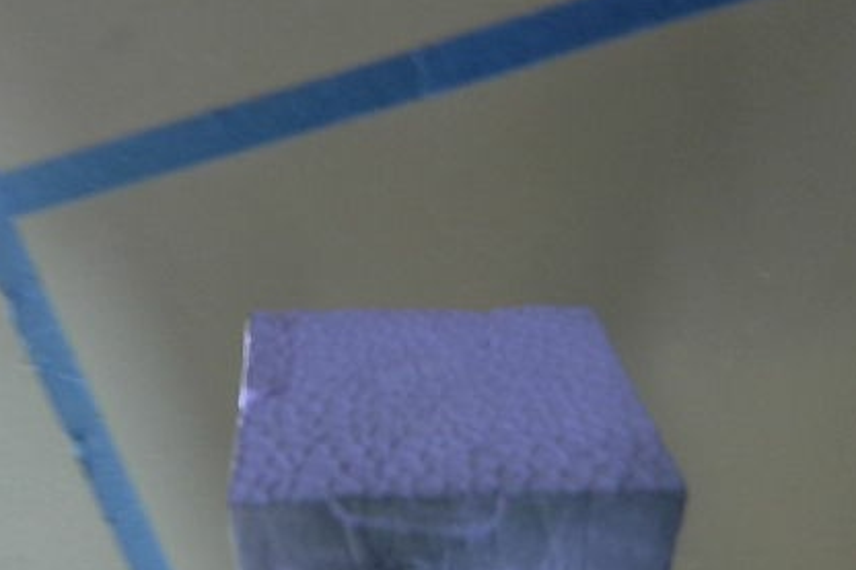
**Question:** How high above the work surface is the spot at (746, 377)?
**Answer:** 0.0 inches

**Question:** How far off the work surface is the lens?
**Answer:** 7.9 inches

